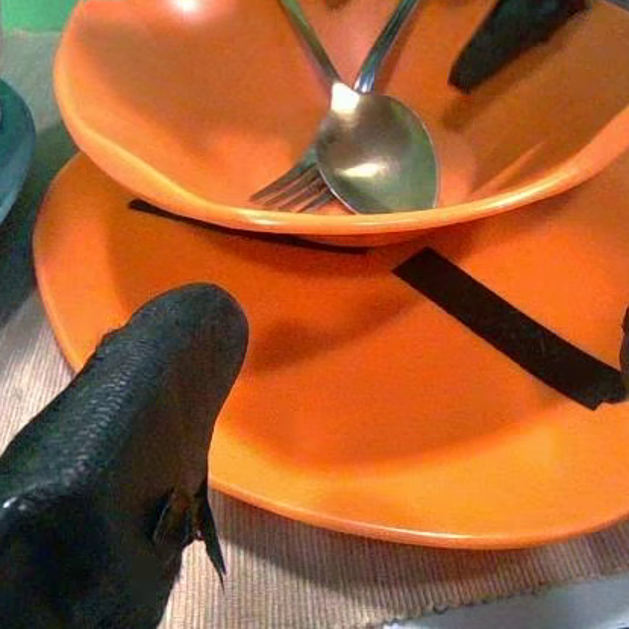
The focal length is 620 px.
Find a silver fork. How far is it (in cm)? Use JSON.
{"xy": [299, 190], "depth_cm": 20.8}
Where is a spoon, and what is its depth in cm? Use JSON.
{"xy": [372, 155], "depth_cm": 20.5}
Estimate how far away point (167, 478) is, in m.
0.072
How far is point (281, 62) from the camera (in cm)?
23.7
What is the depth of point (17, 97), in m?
0.215
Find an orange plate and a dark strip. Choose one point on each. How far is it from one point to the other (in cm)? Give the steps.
Orange plate: at (376, 420), depth: about 15.4 cm
Dark strip: at (581, 378), depth: about 16.0 cm
Offset across the image: about 5.4 cm
Depth offset = 16.0 - 15.4 = 0.6 cm
Straight-line distance = sqrt(offset across the image^2 + depth offset^2) = sqrt(5.4^2 + 0.6^2) = 5.4 cm
